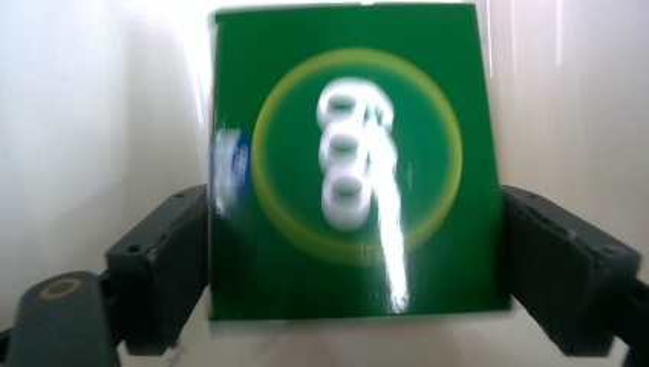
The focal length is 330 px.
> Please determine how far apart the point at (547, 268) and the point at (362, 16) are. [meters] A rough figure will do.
0.08
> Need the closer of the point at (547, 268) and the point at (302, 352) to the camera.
point at (547, 268)
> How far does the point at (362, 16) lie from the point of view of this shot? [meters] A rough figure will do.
0.09
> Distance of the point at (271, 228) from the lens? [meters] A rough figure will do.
0.08
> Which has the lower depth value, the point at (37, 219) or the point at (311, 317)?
point at (311, 317)
